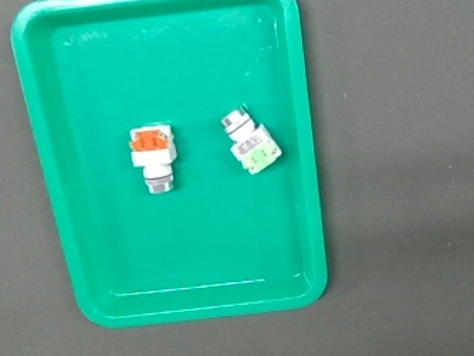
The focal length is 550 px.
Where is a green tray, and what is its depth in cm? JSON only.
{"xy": [227, 244], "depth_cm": 58.7}
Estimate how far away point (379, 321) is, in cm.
61.9
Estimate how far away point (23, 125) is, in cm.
54.6
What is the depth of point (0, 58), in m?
0.527
